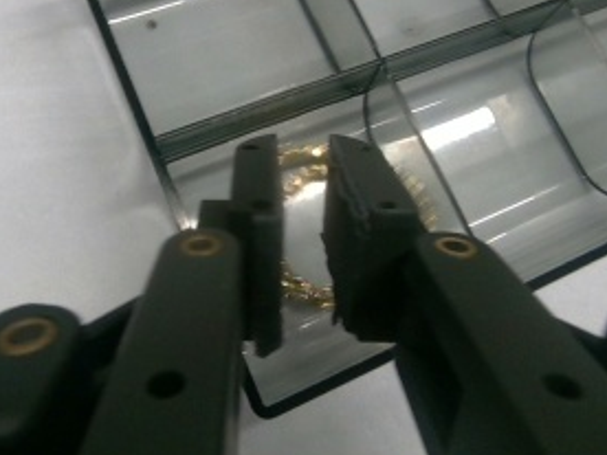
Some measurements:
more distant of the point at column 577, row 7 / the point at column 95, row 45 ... The point at column 577, row 7
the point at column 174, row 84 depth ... 133 mm
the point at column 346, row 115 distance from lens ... 140 mm
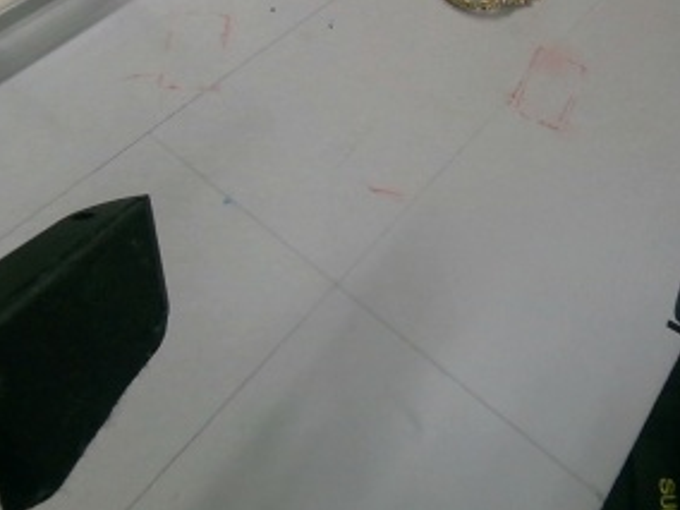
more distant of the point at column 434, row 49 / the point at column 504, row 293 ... The point at column 434, row 49
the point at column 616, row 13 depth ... 248 mm
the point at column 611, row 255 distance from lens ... 188 mm
